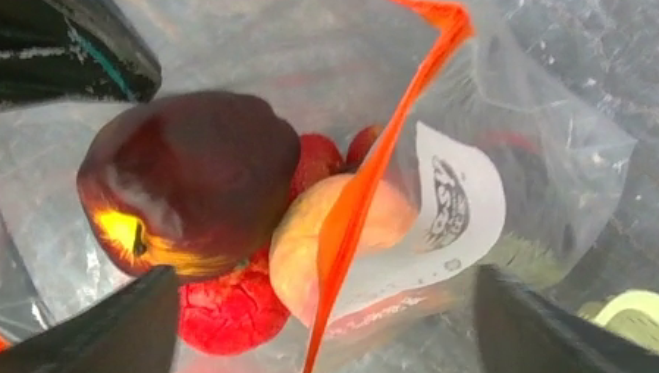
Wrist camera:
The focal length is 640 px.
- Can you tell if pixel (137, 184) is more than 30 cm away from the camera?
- no
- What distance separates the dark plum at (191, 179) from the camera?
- 21.9 cm
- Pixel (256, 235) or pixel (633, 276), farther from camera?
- pixel (633, 276)
